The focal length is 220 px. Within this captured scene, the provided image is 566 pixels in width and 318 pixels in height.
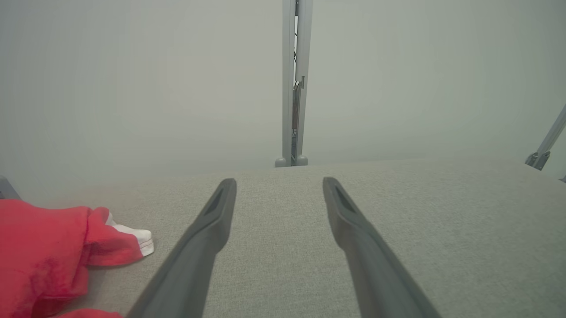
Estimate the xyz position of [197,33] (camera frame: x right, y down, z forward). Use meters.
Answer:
(-0.214, -0.314, 0.546)

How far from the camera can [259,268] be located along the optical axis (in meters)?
0.240

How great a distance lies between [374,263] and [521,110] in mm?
1109

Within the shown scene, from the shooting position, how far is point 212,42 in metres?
0.561

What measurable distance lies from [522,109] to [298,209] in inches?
38.72

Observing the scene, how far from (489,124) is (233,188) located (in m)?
1.041

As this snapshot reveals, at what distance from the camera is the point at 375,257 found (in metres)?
0.063

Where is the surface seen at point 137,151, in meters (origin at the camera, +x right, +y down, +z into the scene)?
(-0.451, -0.023, 0.668)

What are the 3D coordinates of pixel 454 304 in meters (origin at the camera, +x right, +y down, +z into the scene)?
(0.173, 0.147, 0.203)

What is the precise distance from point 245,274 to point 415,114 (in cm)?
74.8

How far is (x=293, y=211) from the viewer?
1.060ft

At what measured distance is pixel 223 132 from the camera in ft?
2.228

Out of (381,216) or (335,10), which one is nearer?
(381,216)

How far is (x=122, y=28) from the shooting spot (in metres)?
0.516

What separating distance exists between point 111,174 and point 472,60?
3.938ft

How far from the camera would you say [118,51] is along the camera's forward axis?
1.761ft

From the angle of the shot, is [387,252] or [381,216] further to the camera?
[381,216]

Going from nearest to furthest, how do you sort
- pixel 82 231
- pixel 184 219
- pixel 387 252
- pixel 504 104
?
pixel 387 252, pixel 82 231, pixel 184 219, pixel 504 104

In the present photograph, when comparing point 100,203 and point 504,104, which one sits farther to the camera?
point 504,104

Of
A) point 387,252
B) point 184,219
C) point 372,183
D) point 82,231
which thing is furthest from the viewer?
point 372,183

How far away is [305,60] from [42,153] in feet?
2.739

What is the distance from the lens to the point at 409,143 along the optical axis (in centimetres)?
78.1

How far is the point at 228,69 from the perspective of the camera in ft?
1.959
